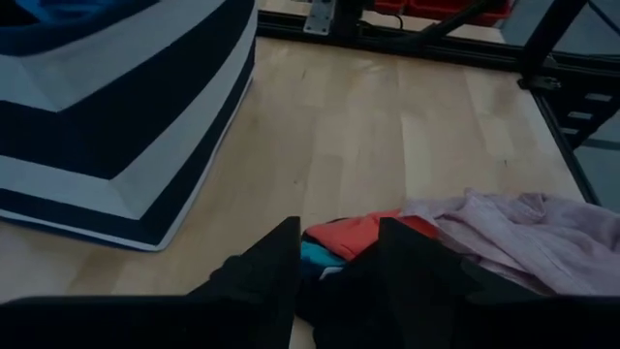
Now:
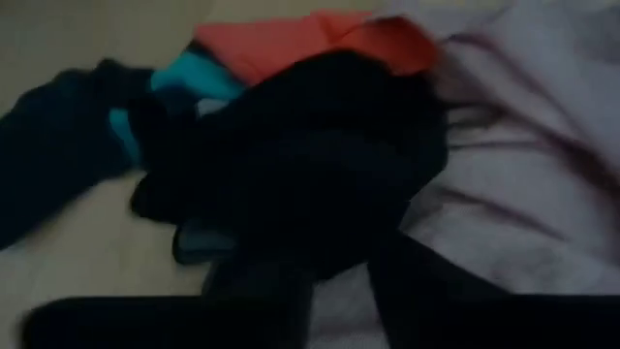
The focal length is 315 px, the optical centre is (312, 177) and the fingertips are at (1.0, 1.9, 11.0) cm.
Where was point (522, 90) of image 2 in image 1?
[486, 245]
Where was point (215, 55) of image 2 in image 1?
[323, 243]
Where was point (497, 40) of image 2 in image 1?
[466, 218]
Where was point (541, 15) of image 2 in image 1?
[483, 205]
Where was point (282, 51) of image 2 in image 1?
[361, 239]
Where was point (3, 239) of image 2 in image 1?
out of view
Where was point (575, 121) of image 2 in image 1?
[516, 260]
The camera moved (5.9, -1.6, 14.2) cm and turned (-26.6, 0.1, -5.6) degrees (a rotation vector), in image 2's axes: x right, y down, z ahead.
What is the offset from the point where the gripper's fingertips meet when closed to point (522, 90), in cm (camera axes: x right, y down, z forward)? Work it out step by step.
Match in image 1: (486, 245)
Lens distortion: small
Without the rotation = (486, 245) rotated by (26.6, -0.1, 5.6) degrees = (485, 113)
Parallax in x = 485 - 522 = -37 px
Pixels from centre = 485 - 312 = 173 px
Depth = (focal length × move right - pixels from centre × move ahead) / parallax = (315 × 5.9 - 173 × 14.2) / (-37) = (1858.5 - 2456.6) / (-37) = -598.1 / (-37) = 16.2 cm
Right of the camera ≈ 11.0 cm
Down from the camera ≈ -4.5 cm
Offset = (right, down, depth) - fingertips = (11.0, -4.5, 16.2) - (1.0, 1.9, 11.0) = (10.0, -6.4, 5.2) cm
Between the fingers? no
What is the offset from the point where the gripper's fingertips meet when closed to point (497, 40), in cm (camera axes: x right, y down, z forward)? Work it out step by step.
Match in image 1: (466, 218)
Lens distortion: small
Without the rotation = (466, 218) rotated by (26.6, -0.1, 5.6) degrees = (474, 84)
Parallax in y = 84 - 40 = 44 px
Pixels from centre = 84 - 177 = -93 px
Depth = (focal length × move down - pixels from centre × move ahead) / parallax = (315 × (-1.6) - (-93) × 14.2) / 44 = (-504 - (-1320.6)) / 44 = 816.6 / 44 = 18.6 cm
Right of the camera ≈ 11.1 cm
Down from the camera ≈ -8.2 cm
Offset = (right, down, depth) - fingertips = (11.1, -8.2, 18.6) - (1.0, 1.9, 11.0) = (10.1, -10.1, 7.6) cm
Between the fingers? no
